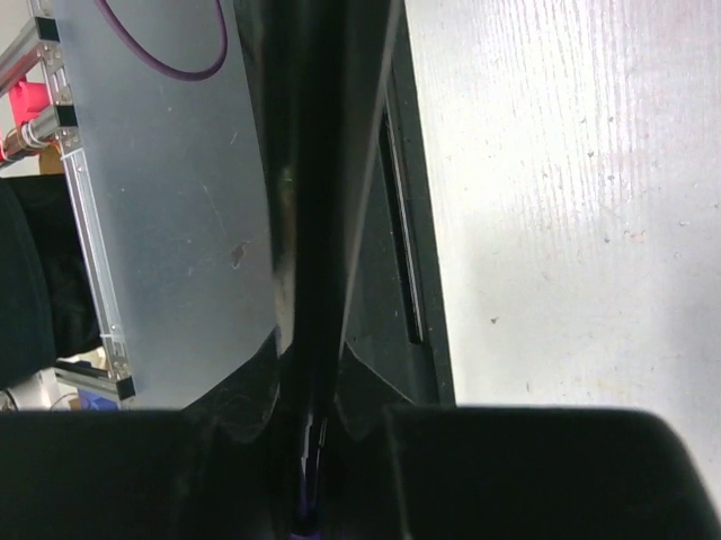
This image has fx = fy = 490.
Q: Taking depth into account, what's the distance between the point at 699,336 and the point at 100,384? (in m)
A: Somewhere around 0.793 metres.
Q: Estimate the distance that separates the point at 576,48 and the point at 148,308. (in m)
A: Around 0.580 metres.
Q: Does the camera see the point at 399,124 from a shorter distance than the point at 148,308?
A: Yes
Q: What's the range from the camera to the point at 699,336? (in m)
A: About 0.284 metres.
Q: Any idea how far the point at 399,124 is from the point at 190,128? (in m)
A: 0.260 metres
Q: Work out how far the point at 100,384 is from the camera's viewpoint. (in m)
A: The depth is 0.765 metres.
